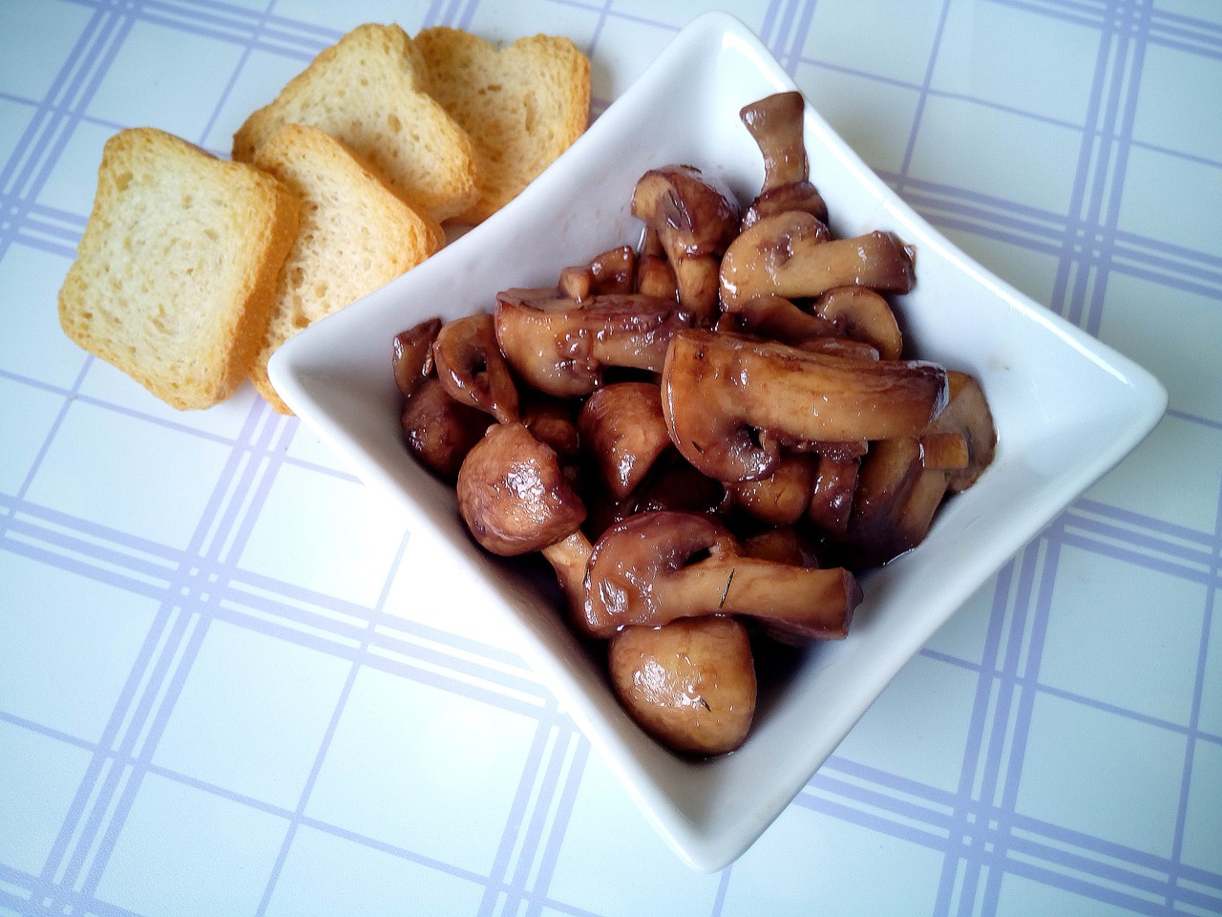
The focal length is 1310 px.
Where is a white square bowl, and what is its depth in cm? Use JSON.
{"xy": [943, 326], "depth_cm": 25.9}
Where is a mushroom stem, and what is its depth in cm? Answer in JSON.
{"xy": [763, 594], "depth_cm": 22.7}
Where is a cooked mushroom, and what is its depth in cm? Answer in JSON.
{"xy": [782, 400], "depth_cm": 23.2}
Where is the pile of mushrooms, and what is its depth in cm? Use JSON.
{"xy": [702, 431], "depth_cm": 23.2}
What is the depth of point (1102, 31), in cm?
35.5
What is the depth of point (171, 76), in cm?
37.1
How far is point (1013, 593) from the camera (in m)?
0.307
